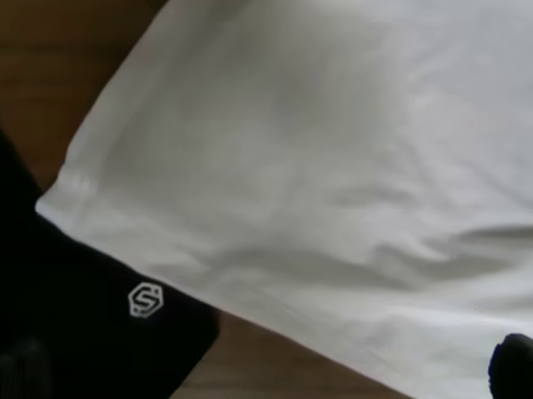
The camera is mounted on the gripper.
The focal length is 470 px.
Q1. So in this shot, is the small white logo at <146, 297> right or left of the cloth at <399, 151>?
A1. left

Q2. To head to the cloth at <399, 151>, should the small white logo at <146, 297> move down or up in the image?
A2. up

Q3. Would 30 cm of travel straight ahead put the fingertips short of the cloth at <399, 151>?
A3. No.

